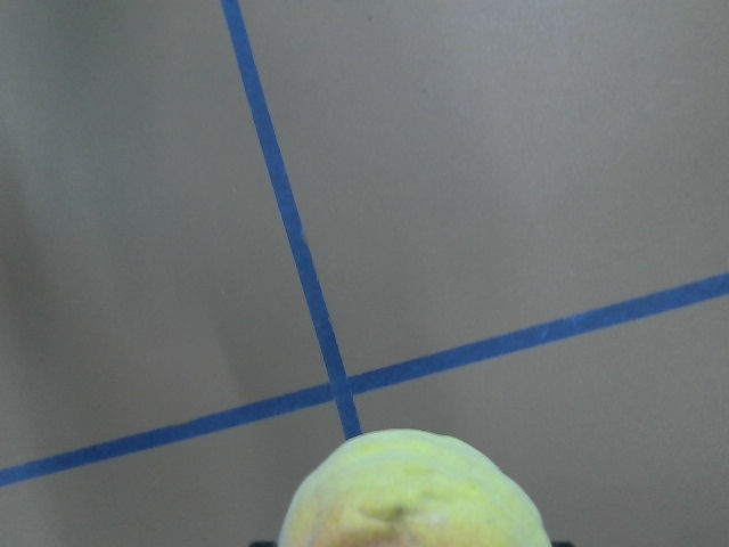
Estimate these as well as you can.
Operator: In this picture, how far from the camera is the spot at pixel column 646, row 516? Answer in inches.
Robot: 9.9 inches
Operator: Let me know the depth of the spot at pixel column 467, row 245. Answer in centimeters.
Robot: 27.3 centimeters
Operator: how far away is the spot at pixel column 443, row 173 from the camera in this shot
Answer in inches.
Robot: 10.9 inches
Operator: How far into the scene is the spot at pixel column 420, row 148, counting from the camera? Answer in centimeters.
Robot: 28.0 centimeters
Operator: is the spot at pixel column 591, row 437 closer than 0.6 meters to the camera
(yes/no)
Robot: yes
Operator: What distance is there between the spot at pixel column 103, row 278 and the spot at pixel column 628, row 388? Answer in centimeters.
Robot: 29.6 centimeters
